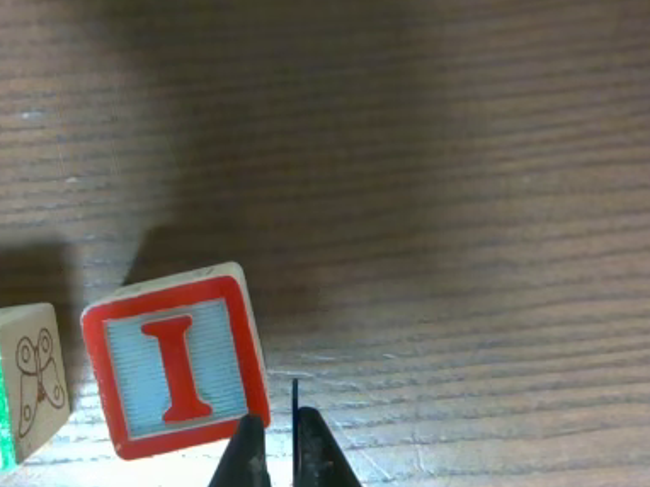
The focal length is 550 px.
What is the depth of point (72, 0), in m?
0.126
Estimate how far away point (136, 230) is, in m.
0.129
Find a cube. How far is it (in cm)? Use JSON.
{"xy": [169, 331], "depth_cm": 10.1}
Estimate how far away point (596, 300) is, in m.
0.133
